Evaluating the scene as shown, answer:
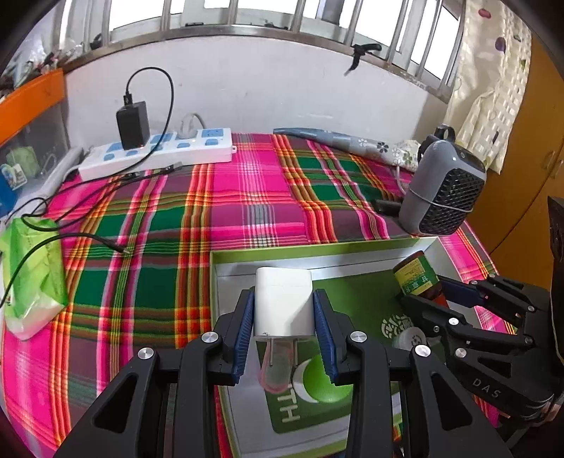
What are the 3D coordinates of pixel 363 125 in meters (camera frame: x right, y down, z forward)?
(0.235, -0.326, 0.527)

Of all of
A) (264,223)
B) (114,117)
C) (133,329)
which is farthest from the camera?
(114,117)

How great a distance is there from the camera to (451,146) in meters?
0.16

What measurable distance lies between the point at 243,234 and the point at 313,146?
0.820 ft

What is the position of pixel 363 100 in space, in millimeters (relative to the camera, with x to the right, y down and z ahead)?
(222, -373, 466)

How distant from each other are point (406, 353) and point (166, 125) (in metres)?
0.34

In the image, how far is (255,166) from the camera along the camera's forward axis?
0.29 meters

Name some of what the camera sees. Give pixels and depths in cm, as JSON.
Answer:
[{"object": "plaid-covered counter", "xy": [247, 197], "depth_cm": 24.4}, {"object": "shallow box tray", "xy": [327, 254], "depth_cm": 17.7}]

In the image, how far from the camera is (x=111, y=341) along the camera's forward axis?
0.12 m

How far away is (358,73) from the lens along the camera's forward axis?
1.309ft

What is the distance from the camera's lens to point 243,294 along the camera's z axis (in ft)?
0.37

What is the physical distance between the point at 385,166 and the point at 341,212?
0.22m

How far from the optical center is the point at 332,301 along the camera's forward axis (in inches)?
6.85

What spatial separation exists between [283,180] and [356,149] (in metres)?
0.18

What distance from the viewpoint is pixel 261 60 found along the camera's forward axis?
341 mm

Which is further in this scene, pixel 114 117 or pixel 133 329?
pixel 114 117

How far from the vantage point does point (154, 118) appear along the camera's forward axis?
14.20 inches

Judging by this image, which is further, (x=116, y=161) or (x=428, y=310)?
(x=116, y=161)
